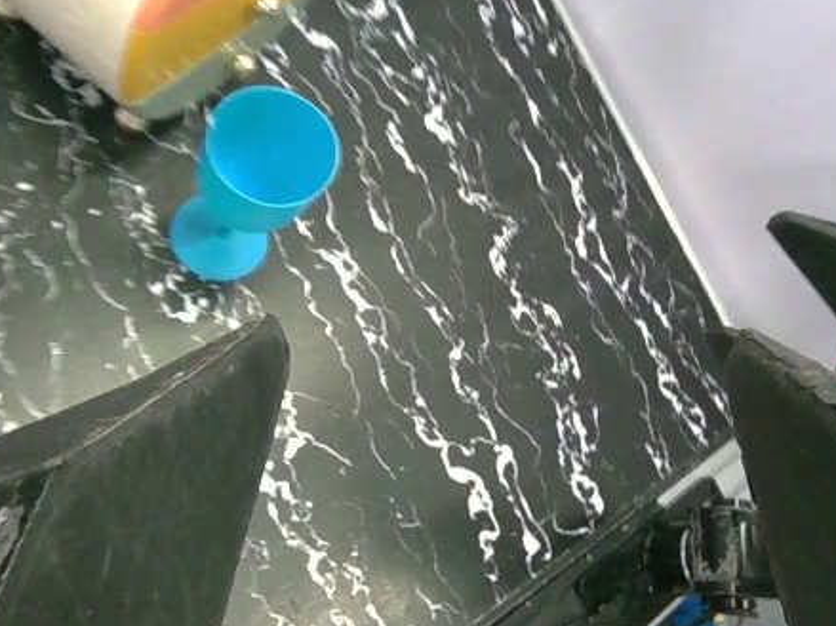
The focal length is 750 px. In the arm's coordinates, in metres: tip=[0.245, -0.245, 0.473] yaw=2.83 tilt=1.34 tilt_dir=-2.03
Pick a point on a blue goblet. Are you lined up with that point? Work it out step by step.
Blue goblet: at (269, 160)
Where the gripper would land if lowered vertically: (156, 505)
Error right in the image: about 0.016 m
Error up in the image: about 0.222 m
Image right, in the arm's axes = (cos(yaw), sin(yaw)) = (cos(2.83), sin(2.83)) = (-0.952, 0.307)
Image up, in the arm's axes = (-sin(yaw), cos(yaw)) = (-0.307, -0.952)
Move = error right * image right + error up * image up = 0.016 * (-0.952, 0.307) + 0.222 * (-0.307, -0.952) = (-0.083, -0.206) m
Goal = tip + move = (0.245, -0.245) + (-0.083, -0.206) = (0.162, -0.451) m
Length of the move = sqrt((-0.083)^2 + (-0.206)^2) = 0.222 m
Lined up (within 0.02 m)? 0.222 >= 0.02, so no
